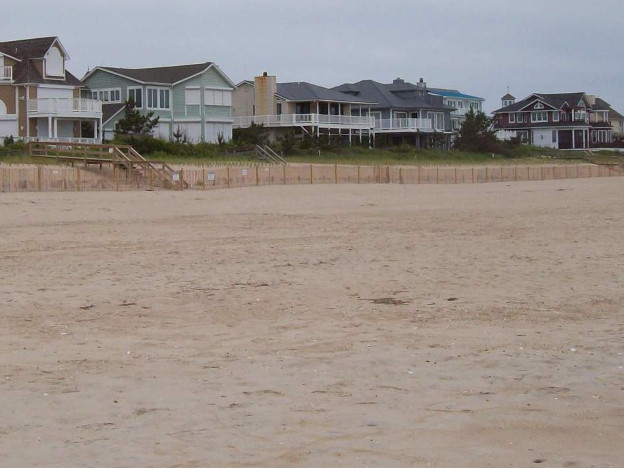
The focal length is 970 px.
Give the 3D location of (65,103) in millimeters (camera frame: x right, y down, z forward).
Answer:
(-15131, -7997, 57953)

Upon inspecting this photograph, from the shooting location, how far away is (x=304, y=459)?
6457mm

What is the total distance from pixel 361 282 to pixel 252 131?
183 ft

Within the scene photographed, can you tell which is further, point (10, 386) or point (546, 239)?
point (546, 239)

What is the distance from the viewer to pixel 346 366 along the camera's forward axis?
887cm

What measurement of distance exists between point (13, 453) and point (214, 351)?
323 centimetres

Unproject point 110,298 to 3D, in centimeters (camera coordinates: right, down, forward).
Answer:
(-256, 82, 1222)

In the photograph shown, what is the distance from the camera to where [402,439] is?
6.90 metres

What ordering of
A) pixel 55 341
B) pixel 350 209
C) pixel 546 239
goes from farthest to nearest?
pixel 350 209 > pixel 546 239 > pixel 55 341

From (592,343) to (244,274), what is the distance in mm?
5802

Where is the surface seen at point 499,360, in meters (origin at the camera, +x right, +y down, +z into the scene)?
(1.68, 1.13, 9.22)

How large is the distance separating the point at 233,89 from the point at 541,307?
6398 cm

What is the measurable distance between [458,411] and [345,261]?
8482 millimetres

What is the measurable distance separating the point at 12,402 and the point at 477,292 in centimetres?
706

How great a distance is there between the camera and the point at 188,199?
33.9 meters

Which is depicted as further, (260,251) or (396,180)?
(396,180)

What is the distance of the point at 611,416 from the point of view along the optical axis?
24.9 feet

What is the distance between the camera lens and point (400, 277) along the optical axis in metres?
14.2

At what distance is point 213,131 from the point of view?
69888 mm

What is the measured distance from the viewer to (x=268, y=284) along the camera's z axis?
44.2 feet

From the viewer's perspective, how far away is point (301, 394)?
26.0ft

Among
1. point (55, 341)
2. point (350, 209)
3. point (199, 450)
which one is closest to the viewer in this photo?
point (199, 450)

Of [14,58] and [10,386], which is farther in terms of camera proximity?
[14,58]
